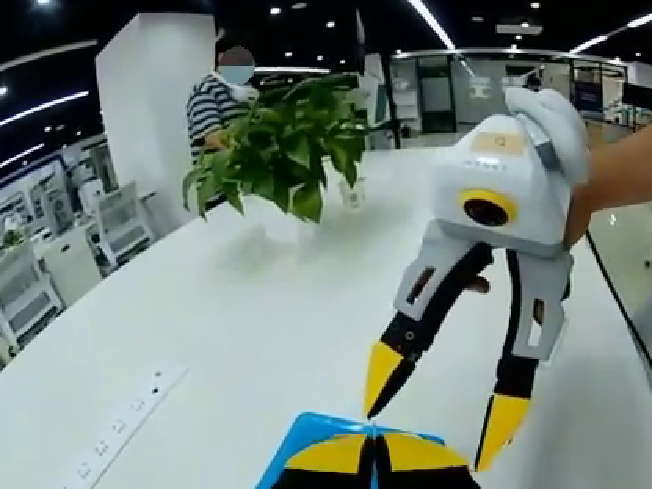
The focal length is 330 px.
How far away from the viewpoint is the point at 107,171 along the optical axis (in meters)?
4.022

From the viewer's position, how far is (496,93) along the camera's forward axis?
5086 millimetres

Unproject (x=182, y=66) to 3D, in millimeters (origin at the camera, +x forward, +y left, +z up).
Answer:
(2810, 1506, 1834)

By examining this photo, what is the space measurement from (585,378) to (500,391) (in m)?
0.208

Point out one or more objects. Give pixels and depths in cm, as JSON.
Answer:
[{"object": "container", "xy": [322, 430], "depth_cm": 23.9}]

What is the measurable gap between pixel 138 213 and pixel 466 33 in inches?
218.05

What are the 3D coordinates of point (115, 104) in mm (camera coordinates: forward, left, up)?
(2748, 2252, 1526)

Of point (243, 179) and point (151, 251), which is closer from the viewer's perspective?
point (243, 179)

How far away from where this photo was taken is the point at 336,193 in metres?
1.067

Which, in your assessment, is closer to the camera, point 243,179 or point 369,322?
point 369,322

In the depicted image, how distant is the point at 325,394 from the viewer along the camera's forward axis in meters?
0.326

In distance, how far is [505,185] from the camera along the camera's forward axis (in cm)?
12.7

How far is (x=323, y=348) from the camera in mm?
395

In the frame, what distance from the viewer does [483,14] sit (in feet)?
12.724

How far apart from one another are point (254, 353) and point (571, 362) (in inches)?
15.27

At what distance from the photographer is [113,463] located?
26.3cm

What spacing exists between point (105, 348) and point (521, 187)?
2.136 ft

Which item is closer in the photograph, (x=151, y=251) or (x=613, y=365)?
(x=613, y=365)
